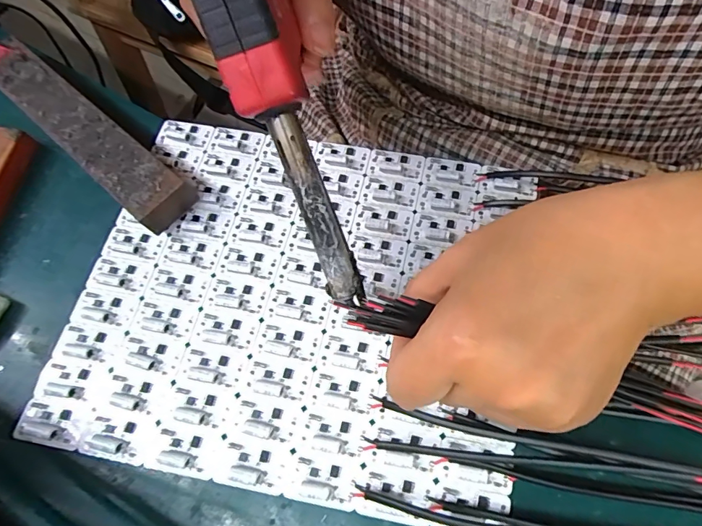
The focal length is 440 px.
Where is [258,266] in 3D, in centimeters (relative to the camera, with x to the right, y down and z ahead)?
(-5.1, 0.2, 25.9)

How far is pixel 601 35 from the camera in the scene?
17.0 cm

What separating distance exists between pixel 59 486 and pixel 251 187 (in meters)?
0.180

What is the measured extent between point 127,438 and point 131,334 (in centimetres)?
5.3

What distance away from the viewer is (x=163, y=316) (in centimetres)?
25.6

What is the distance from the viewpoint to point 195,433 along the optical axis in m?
0.230

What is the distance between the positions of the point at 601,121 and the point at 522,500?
19.7cm

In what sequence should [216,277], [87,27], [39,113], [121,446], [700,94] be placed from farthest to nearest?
[87,27]
[39,113]
[216,277]
[121,446]
[700,94]

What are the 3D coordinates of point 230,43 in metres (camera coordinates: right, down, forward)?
(-0.044, -0.083, 0.171)

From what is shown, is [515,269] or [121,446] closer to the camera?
[515,269]

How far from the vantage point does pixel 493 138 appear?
0.903ft

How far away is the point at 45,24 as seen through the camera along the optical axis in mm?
597

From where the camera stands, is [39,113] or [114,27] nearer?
[39,113]

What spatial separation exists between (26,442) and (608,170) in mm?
358

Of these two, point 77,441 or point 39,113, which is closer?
point 77,441

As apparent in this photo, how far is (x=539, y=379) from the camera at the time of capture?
5.61 inches

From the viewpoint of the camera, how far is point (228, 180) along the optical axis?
284 millimetres

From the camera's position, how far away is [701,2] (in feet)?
0.488

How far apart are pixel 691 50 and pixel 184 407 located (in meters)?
0.285

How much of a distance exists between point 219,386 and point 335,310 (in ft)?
0.230

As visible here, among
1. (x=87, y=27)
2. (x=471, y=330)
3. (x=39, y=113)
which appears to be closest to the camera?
(x=471, y=330)

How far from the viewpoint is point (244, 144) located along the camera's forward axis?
0.962 ft

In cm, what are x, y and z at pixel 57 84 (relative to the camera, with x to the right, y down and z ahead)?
(-18.1, -11.2, 30.1)
